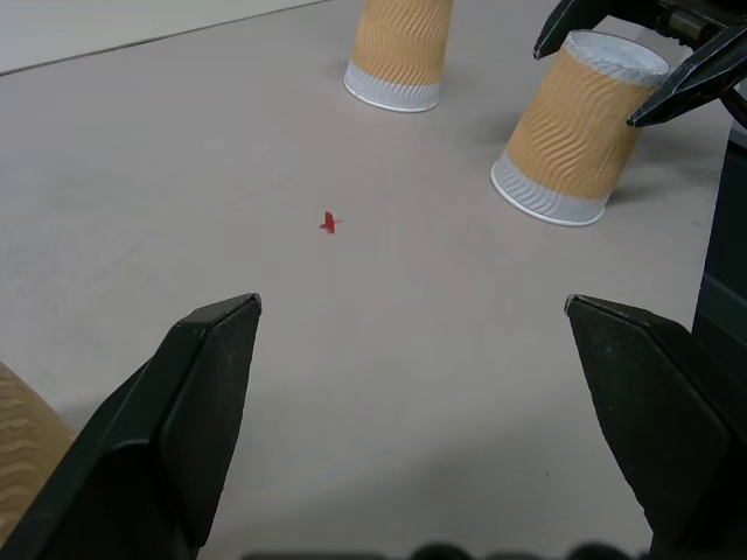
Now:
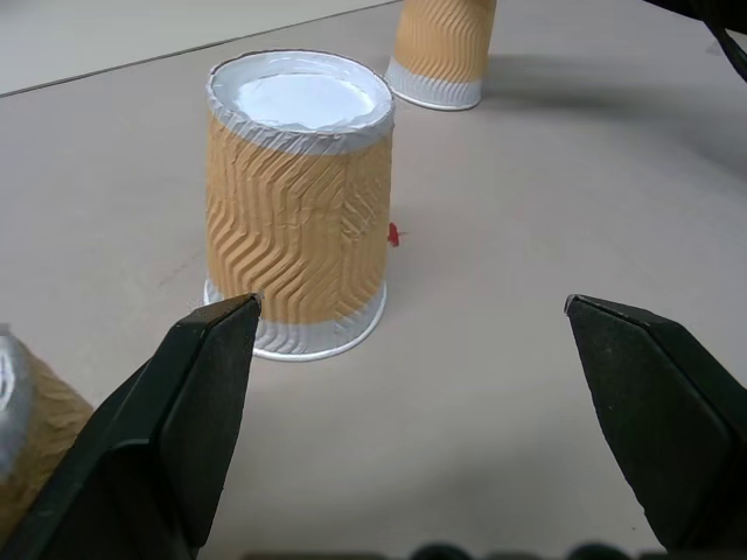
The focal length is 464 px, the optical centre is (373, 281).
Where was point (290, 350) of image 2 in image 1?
hidden
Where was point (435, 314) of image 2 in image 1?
[369, 299]
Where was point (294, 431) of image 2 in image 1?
hidden
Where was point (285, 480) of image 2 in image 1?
hidden
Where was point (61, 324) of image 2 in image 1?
out of view
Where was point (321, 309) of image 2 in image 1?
hidden
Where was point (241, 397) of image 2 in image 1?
on the gripper
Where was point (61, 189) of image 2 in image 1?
out of view
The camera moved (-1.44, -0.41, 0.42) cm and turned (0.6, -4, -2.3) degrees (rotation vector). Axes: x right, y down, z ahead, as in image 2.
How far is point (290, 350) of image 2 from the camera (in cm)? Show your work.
Same point in image 1: hidden, so can't triangulate
Depth ~ 17.3 cm
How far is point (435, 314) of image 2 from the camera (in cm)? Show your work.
Same point in image 1: (369, 299)
Lens distortion: small
Corrected for the turn = (369, 299) rotated by (-0.6, 4, 2.3) degrees = (401, 304)
Parallax in x = 401 - 435 = -34 px
Pixels from centre = 401 - 373 = 28 px
Depth = (focal length * move right - pixels from centre * move ahead) / parallax = (464 * (-1.44) - 28 * 0.42) / (-34) = (-668.16 - 11.76) / (-34) = -679.92 / (-34) = 20.0 cm
